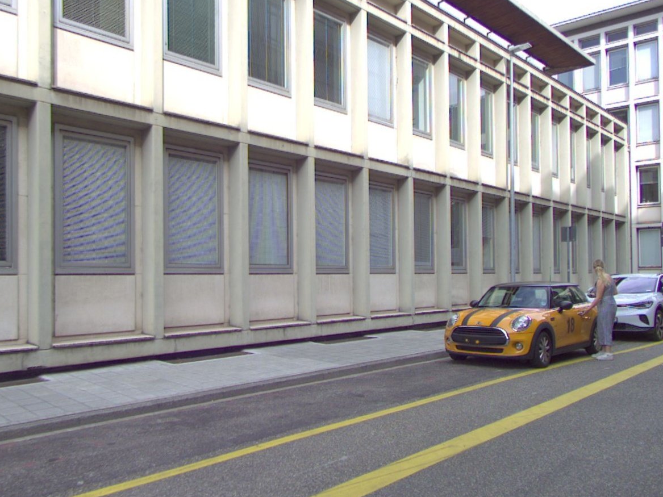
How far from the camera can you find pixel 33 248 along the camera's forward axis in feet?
25.3

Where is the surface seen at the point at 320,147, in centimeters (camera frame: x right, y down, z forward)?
(-27, -212, 1246)

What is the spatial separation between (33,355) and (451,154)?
12.7 metres

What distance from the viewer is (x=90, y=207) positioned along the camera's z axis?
341 inches

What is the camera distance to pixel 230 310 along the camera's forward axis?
10773 mm

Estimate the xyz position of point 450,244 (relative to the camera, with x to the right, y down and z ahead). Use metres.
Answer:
(3.31, -0.10, 16.64)

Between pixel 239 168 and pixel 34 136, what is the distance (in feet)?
12.8

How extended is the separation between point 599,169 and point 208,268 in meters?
22.4

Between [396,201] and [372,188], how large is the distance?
941 millimetres

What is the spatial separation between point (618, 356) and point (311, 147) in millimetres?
7028

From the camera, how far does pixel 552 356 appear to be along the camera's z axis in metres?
10.2

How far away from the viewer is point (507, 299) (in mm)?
12336

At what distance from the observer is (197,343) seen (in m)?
9.71

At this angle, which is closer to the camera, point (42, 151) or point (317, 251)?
point (42, 151)

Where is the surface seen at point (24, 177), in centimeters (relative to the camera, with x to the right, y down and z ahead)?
(-454, -102, 784)

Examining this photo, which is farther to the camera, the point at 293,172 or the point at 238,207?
the point at 293,172

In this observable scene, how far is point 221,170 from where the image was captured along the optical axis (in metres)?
10.7

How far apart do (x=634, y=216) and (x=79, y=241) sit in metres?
31.4

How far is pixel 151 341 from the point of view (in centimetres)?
901

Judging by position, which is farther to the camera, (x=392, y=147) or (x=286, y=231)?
(x=392, y=147)

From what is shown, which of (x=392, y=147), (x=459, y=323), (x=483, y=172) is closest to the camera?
(x=459, y=323)

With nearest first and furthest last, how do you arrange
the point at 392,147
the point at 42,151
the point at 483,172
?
the point at 42,151, the point at 392,147, the point at 483,172

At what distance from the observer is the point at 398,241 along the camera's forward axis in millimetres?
15283
